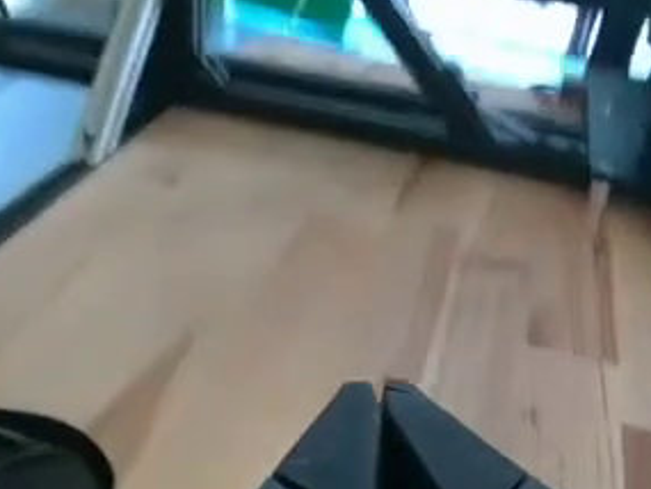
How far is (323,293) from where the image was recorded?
1.241 feet

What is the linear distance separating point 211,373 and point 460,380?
0.112 m

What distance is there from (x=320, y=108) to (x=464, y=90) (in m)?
0.103

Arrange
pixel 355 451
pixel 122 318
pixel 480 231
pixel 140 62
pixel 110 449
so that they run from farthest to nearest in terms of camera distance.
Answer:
pixel 140 62 → pixel 480 231 → pixel 122 318 → pixel 110 449 → pixel 355 451

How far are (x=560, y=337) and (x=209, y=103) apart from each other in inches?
12.43

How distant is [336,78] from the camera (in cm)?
57.5

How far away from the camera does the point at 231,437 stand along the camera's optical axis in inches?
11.41

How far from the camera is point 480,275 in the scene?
40.5 centimetres

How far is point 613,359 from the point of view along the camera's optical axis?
35.4 cm

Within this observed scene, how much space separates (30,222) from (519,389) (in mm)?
274

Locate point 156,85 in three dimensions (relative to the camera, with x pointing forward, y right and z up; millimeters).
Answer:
(544, -124, 115)

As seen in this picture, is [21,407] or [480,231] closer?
[21,407]

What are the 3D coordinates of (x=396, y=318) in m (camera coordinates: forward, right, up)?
(0.366, 0.035, -0.037)

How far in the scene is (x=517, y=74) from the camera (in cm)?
62.5

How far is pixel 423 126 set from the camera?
529 millimetres

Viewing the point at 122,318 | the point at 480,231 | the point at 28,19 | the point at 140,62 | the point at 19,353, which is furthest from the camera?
the point at 28,19

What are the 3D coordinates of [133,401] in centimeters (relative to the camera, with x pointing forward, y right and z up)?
(30.1, -8.0, -6.5)

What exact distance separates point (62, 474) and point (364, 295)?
17.6 centimetres

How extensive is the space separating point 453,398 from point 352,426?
9.73 inches

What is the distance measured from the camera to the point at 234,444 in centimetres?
28.6

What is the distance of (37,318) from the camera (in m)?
0.339

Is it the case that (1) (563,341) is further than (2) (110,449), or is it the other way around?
(1) (563,341)

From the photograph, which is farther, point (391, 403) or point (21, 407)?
point (21, 407)
